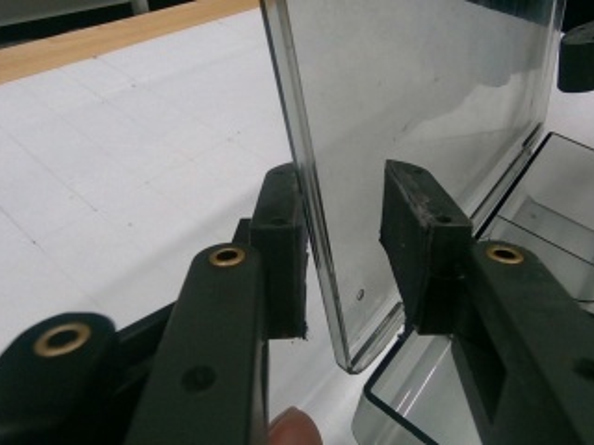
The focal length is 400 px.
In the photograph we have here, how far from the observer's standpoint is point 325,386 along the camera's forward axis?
156mm

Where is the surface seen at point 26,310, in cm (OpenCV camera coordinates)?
(-11.2, 3.7, 17.4)

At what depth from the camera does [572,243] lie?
0.702 ft

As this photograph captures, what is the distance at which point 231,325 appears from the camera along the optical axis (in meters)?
0.062

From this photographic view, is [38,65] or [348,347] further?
[38,65]

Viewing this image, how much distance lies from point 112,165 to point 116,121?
0.047m

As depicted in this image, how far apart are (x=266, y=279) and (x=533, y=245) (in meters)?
0.189

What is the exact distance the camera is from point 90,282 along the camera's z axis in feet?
0.605

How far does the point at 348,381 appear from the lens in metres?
0.158

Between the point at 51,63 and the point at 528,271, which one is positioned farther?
the point at 51,63

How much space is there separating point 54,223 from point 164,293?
0.073 metres

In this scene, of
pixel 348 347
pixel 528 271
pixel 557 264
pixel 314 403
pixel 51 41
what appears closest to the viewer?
pixel 528 271

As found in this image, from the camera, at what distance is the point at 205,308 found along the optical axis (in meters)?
0.066

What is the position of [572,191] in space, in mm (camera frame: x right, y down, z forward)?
(155, -17, 216)

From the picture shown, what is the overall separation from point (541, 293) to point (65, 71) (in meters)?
0.348

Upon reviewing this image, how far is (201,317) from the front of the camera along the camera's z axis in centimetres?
6.4

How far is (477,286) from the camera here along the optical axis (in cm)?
7.1
